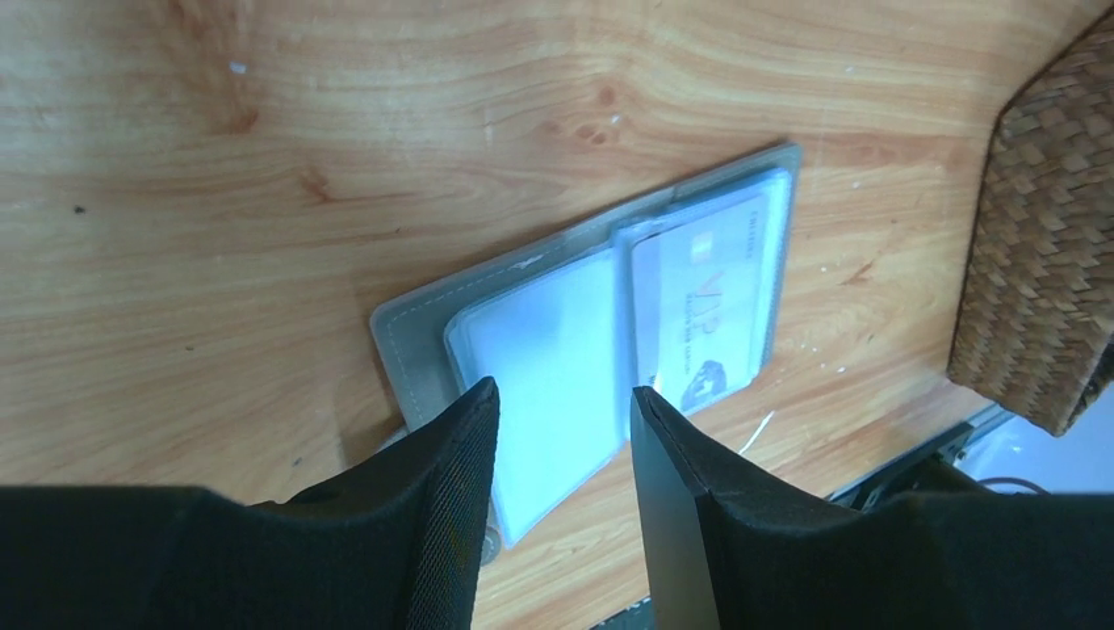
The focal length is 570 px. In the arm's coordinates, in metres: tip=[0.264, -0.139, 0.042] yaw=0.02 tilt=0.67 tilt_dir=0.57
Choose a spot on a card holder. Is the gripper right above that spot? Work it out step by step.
Card holder: pixel (539, 320)
Going straight down, the gripper lands at: (511, 340)
Gap right in the picture ≈ 0.009 m
Gap up in the picture ≈ 0.004 m
Picture right, in the arm's axes = (cos(yaw), sin(yaw)) = (cos(0.02), sin(0.02)) = (1.000, 0.020)
Picture up, in the arm's axes = (-sin(yaw), cos(yaw)) = (-0.020, 1.000)
Move = gap right × picture right + gap up × picture up = 0.009 × (1.000, 0.020) + 0.004 × (-0.020, 1.000) = (0.009, 0.004) m
Target = tip + move = (0.264, -0.139) + (0.009, 0.004) = (0.273, -0.135) m
Length of the move = √(0.009² + 0.004²) = 0.010 m
Lined up (within 0.02 m)? 0.010 < 0.02, so yes
